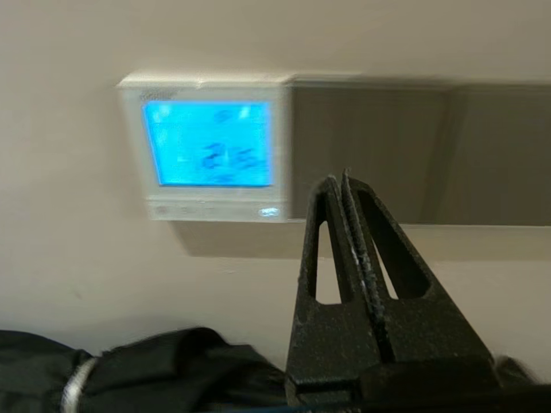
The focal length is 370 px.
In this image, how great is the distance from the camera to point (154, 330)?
32.4 cm

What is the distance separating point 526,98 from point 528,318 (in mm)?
193

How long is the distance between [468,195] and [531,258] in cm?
8.9

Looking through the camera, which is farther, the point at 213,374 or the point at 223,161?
the point at 213,374

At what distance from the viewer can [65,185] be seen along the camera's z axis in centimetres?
24.4

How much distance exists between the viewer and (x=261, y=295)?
291 mm

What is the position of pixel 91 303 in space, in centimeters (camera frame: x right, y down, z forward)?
(-15.3, 8.0, 30.9)

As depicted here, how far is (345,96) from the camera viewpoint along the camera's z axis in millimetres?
183

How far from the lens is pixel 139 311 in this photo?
31.1 centimetres

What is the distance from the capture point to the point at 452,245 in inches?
9.76

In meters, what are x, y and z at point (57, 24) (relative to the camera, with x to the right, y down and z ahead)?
(-0.111, -0.092, 0.188)

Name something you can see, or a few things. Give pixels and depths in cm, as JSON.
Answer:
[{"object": "dark grey switch plate", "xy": [437, 151], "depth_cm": 19.4}]

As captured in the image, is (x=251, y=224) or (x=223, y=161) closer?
(x=223, y=161)

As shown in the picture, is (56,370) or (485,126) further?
(56,370)

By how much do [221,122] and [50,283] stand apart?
0.212 metres

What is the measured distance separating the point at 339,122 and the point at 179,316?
215 millimetres

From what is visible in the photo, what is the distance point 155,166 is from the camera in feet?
0.698

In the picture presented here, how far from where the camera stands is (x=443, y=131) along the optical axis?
0.187m
